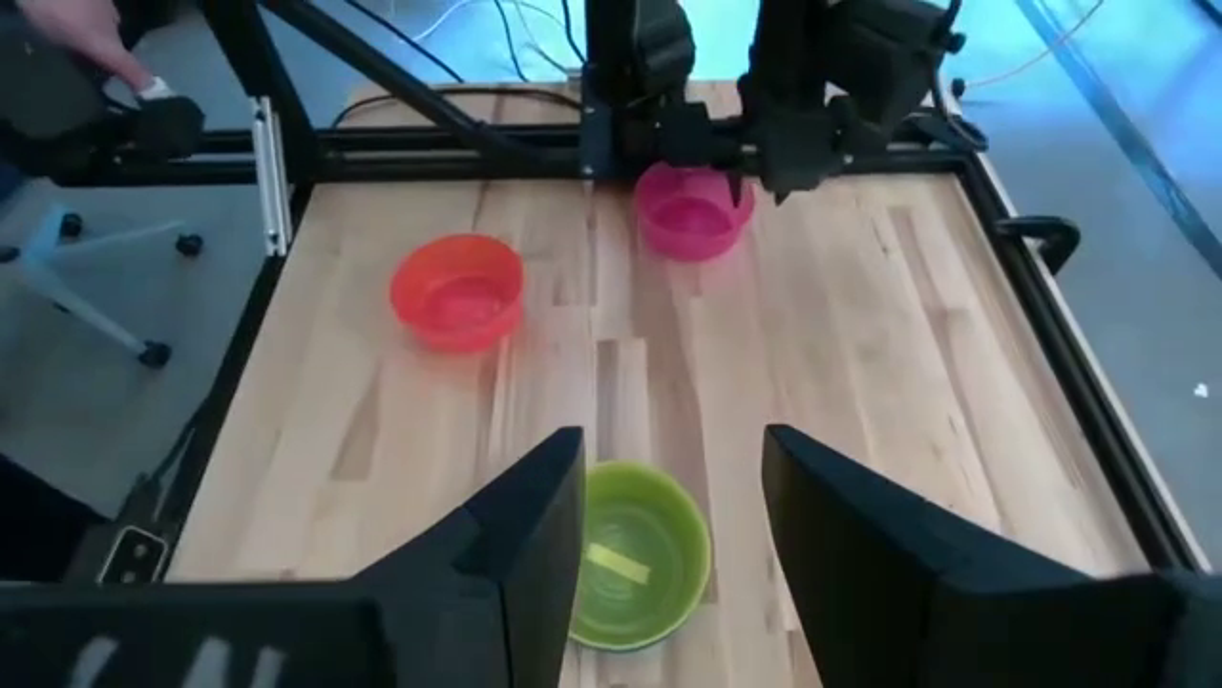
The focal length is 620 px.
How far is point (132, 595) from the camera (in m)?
0.035
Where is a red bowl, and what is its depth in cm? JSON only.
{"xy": [455, 283], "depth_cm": 61.4}
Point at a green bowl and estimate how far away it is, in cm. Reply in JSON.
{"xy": [646, 551], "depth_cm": 42.7}
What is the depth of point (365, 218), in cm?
67.2
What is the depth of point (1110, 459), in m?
0.500
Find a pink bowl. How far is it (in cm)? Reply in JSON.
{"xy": [690, 218], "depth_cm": 64.6}
